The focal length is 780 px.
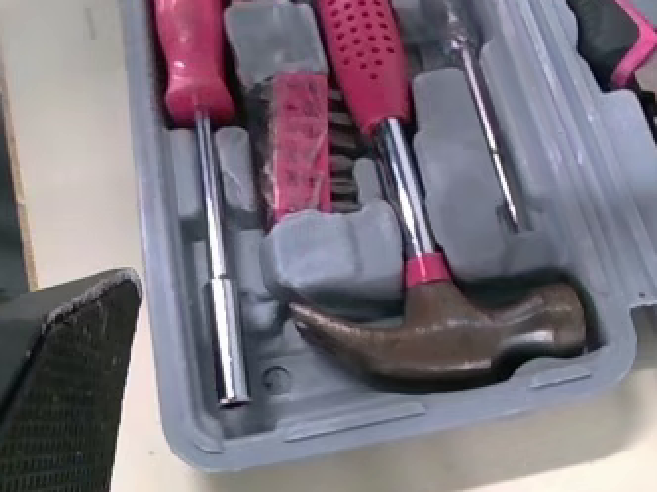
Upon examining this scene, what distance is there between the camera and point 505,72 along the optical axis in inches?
9.19

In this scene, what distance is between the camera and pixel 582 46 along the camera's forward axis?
0.238 m

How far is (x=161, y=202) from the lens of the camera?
0.223 m

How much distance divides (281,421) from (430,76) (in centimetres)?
11.3

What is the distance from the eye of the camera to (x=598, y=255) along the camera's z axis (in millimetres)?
206

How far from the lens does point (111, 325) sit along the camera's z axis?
0.309ft

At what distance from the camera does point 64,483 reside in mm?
76

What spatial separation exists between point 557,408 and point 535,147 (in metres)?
0.073

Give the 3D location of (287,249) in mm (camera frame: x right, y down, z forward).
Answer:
(-11, 2, 213)

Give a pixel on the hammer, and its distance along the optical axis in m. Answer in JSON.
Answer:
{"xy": [446, 317], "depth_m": 0.201}

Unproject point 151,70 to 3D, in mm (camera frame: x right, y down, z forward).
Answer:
(-56, -54, 243)

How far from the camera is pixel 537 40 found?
23.6cm

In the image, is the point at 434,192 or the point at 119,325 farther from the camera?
the point at 434,192

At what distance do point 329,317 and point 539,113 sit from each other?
86mm

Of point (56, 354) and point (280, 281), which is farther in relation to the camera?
point (280, 281)

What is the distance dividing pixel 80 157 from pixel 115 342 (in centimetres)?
16.9

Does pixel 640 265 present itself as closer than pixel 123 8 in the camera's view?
Yes

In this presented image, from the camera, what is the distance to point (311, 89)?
0.234 meters

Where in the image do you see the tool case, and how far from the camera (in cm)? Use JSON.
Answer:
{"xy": [357, 417], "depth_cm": 19.3}
